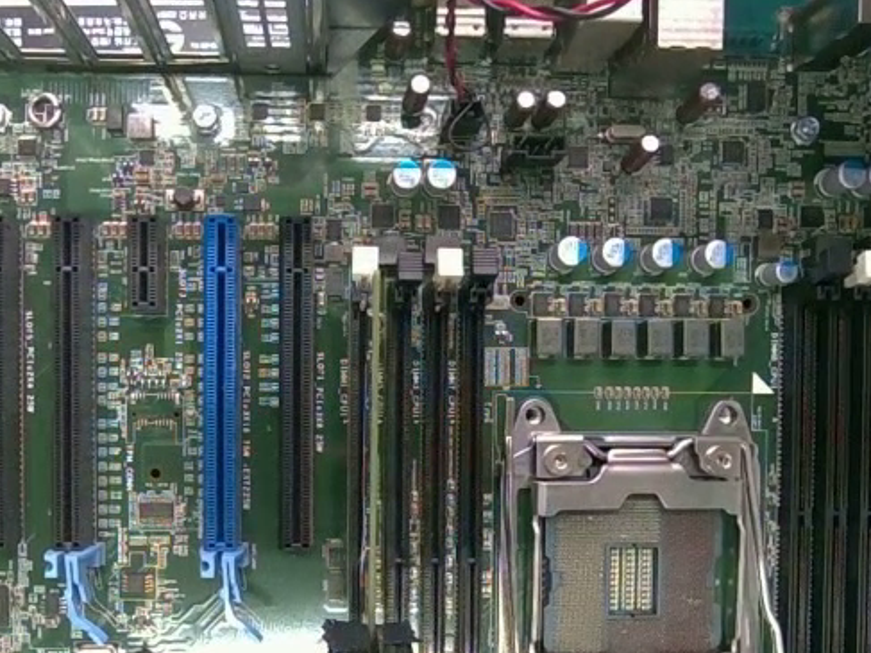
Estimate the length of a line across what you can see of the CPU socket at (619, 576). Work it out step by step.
Real size ≈ 7.9 cm
Endpoints: (498, 575), (768, 578)
Size in pixels = √((768 − 498)² + (578 − 575)²) = 270 px
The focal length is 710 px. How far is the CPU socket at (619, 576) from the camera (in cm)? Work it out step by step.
Distance from the camera = focal length × real size ÷ size in pixels = 710 × 7.9 ÷ 270 = 20.8 cm
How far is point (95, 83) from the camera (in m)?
0.20
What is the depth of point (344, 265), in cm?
19.9
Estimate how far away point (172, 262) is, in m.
0.20
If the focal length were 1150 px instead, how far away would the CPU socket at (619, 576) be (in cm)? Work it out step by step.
Distance from the camera = focal length × real size ÷ size in pixels = 1150 × 7.9 ÷ 270 = 33.6 cm
